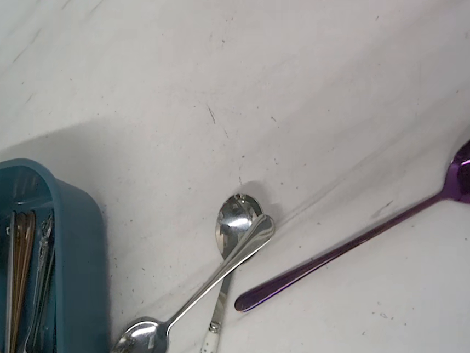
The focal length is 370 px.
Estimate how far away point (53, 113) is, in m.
0.36
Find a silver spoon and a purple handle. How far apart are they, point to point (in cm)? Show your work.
Silver spoon: pixel (138, 352), depth ≈ 27.2 cm
Purple handle: pixel (269, 288), depth ≈ 26.2 cm
Gap across the image ≈ 10.6 cm
Depth gap = 27.2 - 26.2 = 1.0 cm
Distance = sqrt(gap across the image^2 + depth gap^2) = sqrt(10.6^2 + 1.0^2) = 10.6 cm
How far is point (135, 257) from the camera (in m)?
0.31
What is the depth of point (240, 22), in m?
0.30
